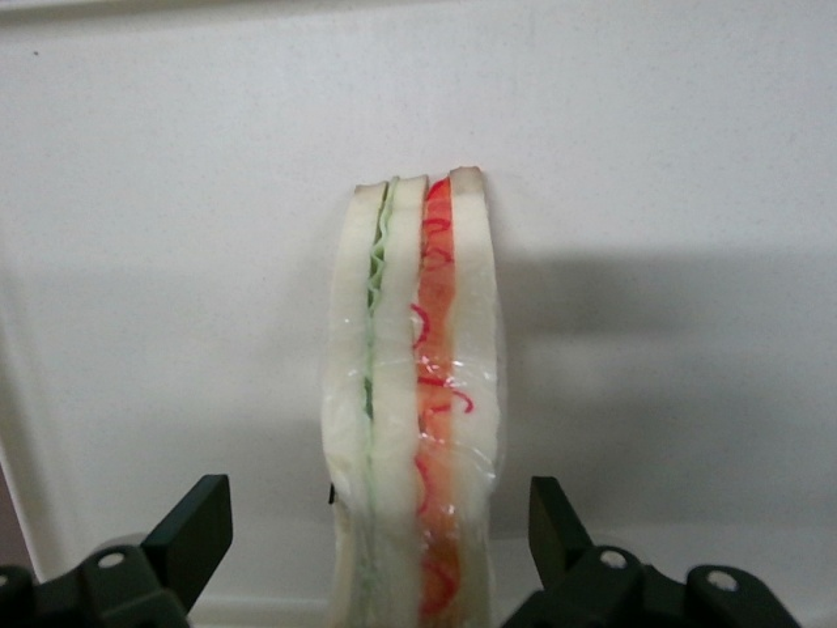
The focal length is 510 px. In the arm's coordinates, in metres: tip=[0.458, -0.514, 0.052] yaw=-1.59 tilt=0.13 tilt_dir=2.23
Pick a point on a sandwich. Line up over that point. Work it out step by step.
Sandwich: pixel (412, 393)
Spot straight below the gripper: (384, 483)
Offset right in the image ≈ 0.012 m
Offset up in the image ≈ 0.038 m
Image right, in the arm's axes = (cos(yaw), sin(yaw)) = (cos(-1.59), sin(-1.59)) = (-0.019, -1.000)
Image up, in the arm's axes = (-sin(yaw), cos(yaw)) = (1.000, -0.019)
Move = offset right * image right + offset up * image up = 0.012 * (-0.019, -1.000) + 0.038 * (1.000, -0.019) = (0.038, -0.013) m
New position = tip + move = (0.458, -0.514) + (0.038, -0.013) = (0.496, -0.527) m
Length of the move = sqrt(0.038^2 + (-0.013)^2) = 0.040 m
Already lined up (within 0.02 m)? 0.040 >= 0.02, so no
